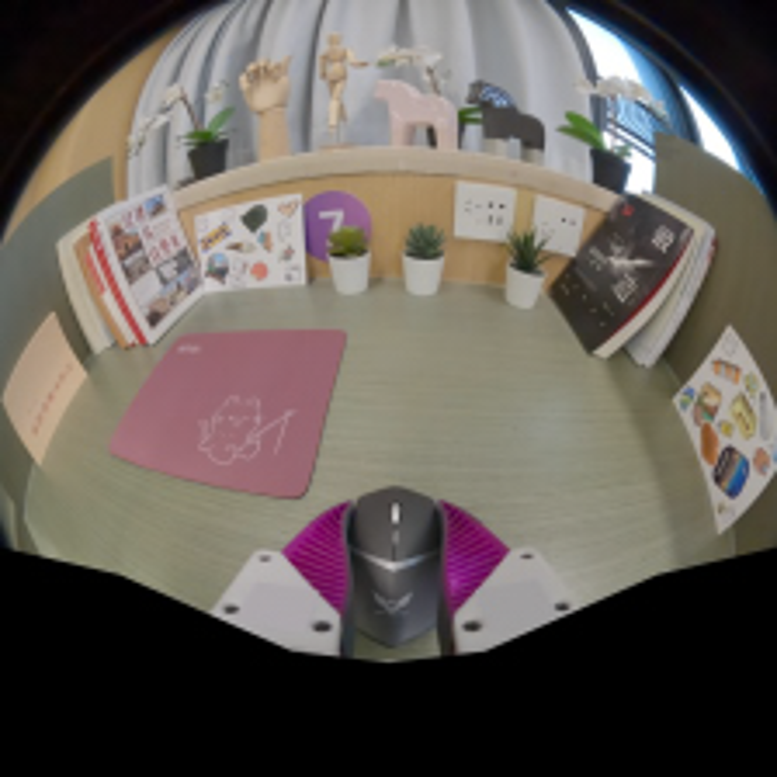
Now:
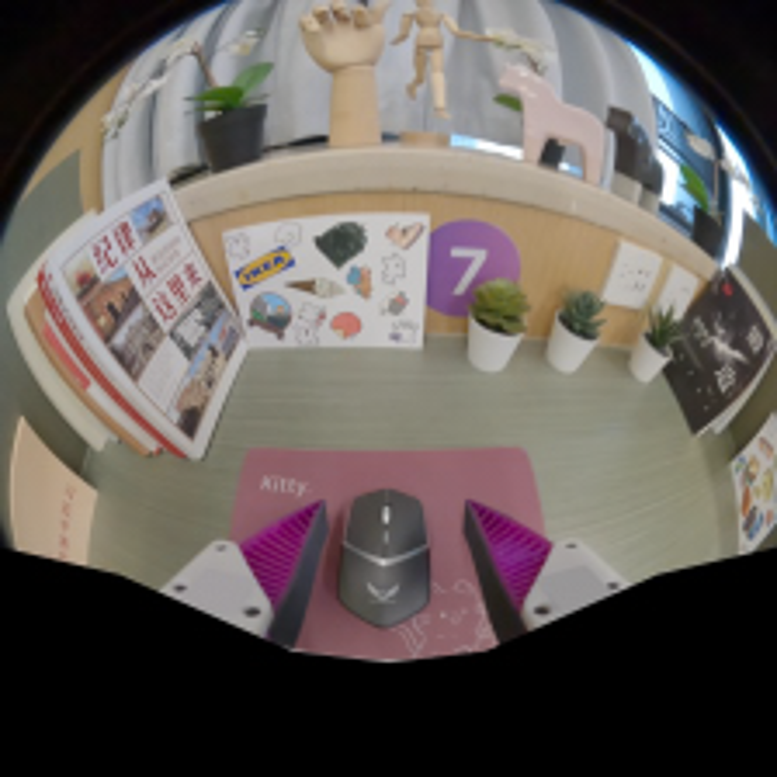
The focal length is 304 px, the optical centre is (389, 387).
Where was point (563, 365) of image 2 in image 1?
[417, 290]
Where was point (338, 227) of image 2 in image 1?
[252, 208]
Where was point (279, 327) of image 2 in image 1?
[221, 276]
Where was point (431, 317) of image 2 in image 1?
[311, 262]
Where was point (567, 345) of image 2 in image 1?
[414, 270]
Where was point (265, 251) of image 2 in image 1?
[215, 226]
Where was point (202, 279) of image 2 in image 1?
[181, 244]
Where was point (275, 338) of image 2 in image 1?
[220, 284]
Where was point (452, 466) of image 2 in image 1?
[286, 337]
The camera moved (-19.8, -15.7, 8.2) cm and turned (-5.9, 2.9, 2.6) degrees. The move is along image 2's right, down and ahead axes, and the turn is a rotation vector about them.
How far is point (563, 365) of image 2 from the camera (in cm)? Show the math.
Same point in image 1: (417, 290)
Lens distortion: too large to triangulate
Depth by eye ≈ 32.0 cm
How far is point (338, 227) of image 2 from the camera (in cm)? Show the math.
Same point in image 1: (252, 208)
Lens distortion: too large to triangulate
Depth by eye ≈ 25.7 cm
